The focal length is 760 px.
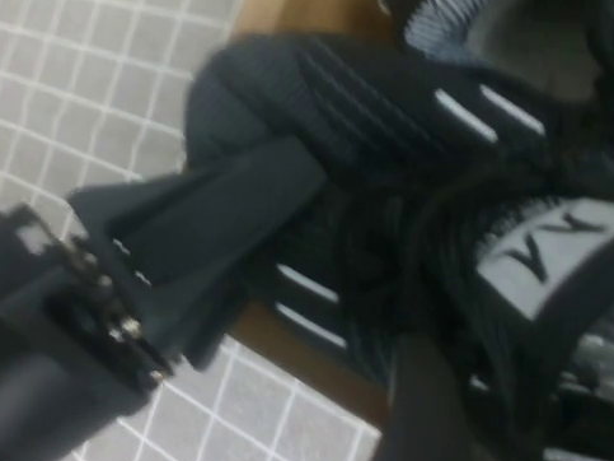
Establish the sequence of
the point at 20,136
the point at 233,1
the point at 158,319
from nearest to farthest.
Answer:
1. the point at 158,319
2. the point at 233,1
3. the point at 20,136

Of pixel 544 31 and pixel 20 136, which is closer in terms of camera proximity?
pixel 544 31

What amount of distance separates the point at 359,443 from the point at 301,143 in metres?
0.221

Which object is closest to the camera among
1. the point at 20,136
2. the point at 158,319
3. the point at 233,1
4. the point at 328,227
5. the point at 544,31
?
the point at 158,319

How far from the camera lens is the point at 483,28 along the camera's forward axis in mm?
312

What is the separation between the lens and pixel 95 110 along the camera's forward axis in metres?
0.578

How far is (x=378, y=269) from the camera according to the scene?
199 mm

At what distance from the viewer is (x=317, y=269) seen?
0.211 metres

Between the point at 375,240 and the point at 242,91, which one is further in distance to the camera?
the point at 242,91

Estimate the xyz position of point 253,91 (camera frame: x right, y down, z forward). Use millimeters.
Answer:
(-16, -43, 234)

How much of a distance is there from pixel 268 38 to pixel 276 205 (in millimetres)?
56

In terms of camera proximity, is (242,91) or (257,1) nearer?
(242,91)

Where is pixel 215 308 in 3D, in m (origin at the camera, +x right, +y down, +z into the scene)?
(-0.027, 0.023, 0.224)

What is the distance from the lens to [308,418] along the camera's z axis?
420mm

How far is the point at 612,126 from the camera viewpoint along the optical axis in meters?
0.267

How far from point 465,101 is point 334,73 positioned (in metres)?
0.039

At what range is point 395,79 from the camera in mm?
224

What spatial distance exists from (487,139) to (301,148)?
53 millimetres

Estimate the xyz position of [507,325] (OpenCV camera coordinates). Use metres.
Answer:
(0.043, 0.020, 0.164)

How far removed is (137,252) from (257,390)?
0.258 metres

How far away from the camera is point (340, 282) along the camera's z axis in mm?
203

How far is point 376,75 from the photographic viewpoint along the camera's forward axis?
22.6 centimetres

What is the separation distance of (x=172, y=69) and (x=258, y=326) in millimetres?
293
